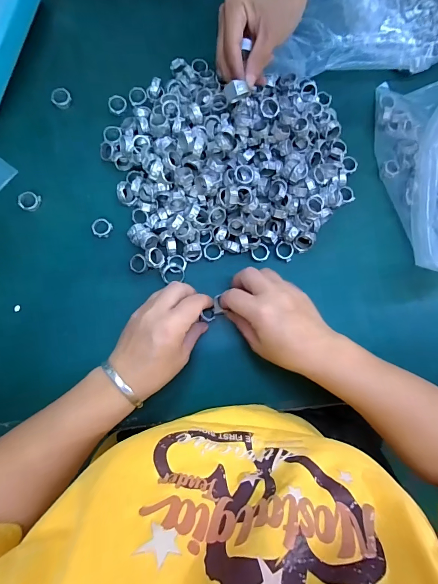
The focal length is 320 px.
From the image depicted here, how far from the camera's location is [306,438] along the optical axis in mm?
267

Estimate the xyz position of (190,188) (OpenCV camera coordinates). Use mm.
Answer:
(-32, -116, 359)

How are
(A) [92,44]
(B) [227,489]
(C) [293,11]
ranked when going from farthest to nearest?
1. (A) [92,44]
2. (C) [293,11]
3. (B) [227,489]

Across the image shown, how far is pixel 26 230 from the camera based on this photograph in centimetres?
37.2

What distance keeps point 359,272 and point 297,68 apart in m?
0.26

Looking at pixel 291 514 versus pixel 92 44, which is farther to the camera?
pixel 92 44

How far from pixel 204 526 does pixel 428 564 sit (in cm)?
12.0

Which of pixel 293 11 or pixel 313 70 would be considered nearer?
pixel 293 11

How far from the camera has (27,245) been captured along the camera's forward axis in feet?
1.22

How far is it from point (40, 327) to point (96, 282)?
0.262 ft

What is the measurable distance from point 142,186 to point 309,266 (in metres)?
0.22

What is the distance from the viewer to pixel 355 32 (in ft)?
1.39

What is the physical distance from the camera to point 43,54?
398mm

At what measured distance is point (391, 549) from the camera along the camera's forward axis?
18.4 centimetres

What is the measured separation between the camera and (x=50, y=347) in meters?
0.37

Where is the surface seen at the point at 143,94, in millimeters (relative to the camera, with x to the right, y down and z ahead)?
(-93, -245, 400)

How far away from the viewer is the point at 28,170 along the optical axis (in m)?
0.38

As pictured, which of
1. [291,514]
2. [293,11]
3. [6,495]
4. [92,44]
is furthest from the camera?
[92,44]

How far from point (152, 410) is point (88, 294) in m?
0.15

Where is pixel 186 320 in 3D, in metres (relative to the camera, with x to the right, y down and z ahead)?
(-0.031, 0.027, 0.305)

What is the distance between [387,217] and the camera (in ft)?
1.33

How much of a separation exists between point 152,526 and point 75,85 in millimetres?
464

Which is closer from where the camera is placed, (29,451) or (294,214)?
(29,451)
